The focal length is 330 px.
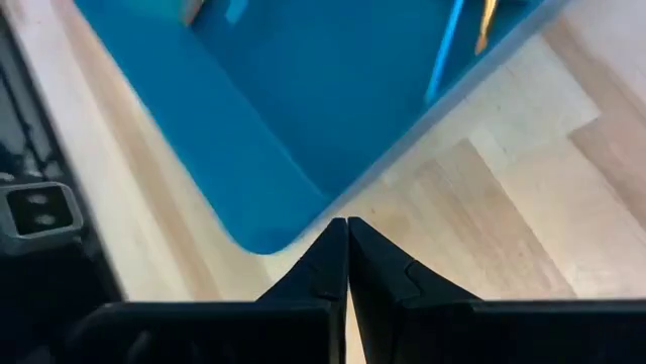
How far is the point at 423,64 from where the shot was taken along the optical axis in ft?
0.496

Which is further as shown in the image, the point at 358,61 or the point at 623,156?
the point at 358,61

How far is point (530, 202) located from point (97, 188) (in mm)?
304

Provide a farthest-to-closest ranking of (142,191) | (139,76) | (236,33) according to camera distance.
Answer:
1. (142,191)
2. (236,33)
3. (139,76)

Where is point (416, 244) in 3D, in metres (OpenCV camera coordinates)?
(0.046, 0.031, 0.159)

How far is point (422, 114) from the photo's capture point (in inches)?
5.92

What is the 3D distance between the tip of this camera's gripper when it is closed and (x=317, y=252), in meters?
0.032

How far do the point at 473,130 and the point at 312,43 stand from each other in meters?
0.093

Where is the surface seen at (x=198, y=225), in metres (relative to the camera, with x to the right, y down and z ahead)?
(-0.083, 0.031, 0.223)

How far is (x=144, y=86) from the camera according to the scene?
16.3 centimetres

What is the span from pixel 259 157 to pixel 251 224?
4.1 cm

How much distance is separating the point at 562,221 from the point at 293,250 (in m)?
0.131

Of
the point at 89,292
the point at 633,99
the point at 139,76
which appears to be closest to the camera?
the point at 633,99

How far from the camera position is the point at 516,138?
0.137m

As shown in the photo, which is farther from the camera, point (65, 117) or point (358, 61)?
point (65, 117)

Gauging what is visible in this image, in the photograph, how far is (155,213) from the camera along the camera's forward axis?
0.242 m

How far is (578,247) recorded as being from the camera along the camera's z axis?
131 mm

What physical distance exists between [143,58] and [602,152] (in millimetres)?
215

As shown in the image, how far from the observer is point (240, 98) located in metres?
0.198

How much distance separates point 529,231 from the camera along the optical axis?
0.453 ft

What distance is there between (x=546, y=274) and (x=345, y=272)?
11.1cm

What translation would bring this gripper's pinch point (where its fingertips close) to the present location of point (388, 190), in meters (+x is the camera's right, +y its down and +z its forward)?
(0.023, -0.013, 0.054)

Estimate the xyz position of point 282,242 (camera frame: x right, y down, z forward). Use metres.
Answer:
(-0.019, 0.030, 0.160)

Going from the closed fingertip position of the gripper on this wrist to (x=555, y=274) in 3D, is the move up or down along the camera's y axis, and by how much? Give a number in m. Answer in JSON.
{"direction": "down", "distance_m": 0.021}

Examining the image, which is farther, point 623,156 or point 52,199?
point 52,199

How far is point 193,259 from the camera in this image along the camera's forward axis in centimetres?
22.8

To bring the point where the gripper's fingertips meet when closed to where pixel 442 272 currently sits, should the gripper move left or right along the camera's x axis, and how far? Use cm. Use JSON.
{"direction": "right", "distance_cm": 4.7}
